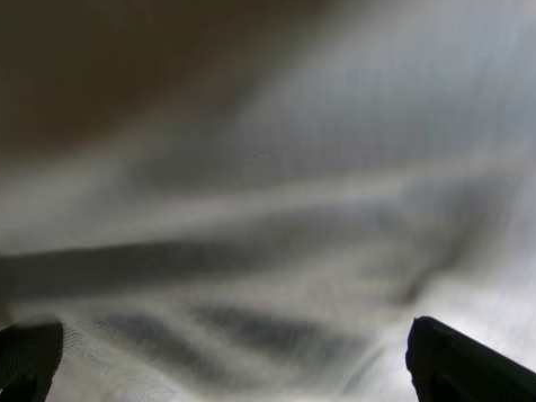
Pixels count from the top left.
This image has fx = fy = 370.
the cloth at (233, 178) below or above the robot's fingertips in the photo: Above.
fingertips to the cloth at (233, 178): 47mm.
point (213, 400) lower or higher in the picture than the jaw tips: Lower.
